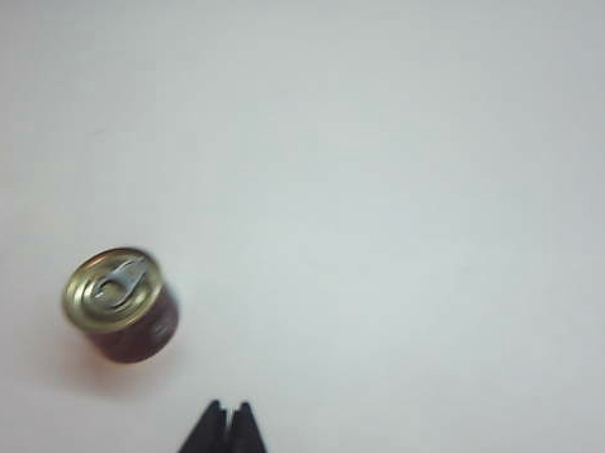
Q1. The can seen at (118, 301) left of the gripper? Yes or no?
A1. yes

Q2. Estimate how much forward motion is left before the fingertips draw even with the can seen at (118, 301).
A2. approximately 16.9 cm

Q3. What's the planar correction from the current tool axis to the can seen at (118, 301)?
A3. left 8.3 cm; down 12.3 cm

